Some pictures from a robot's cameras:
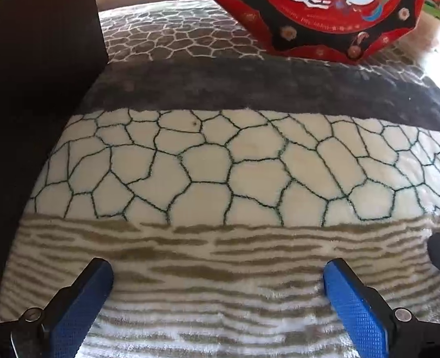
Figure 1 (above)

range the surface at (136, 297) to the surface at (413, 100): 321 mm
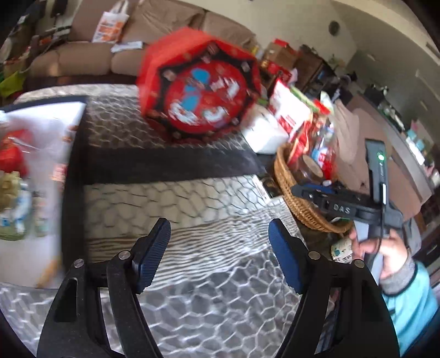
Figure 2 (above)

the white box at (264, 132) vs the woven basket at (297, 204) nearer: The woven basket
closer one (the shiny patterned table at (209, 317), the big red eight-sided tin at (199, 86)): The shiny patterned table
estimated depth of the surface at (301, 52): 1805 mm
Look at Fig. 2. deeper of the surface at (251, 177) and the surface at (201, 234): The surface at (251, 177)
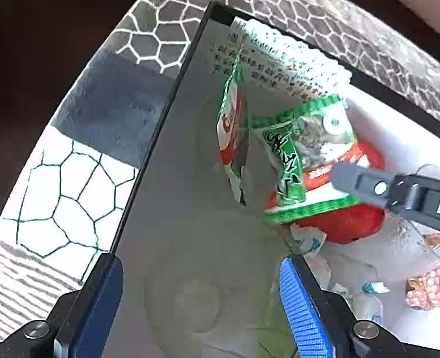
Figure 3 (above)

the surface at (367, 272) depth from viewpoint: 278 mm
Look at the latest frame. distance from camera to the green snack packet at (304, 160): 217 mm
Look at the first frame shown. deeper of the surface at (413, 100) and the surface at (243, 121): The surface at (413, 100)
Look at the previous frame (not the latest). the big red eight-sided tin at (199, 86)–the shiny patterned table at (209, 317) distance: 394 mm
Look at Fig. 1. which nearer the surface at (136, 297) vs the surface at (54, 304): The surface at (54, 304)
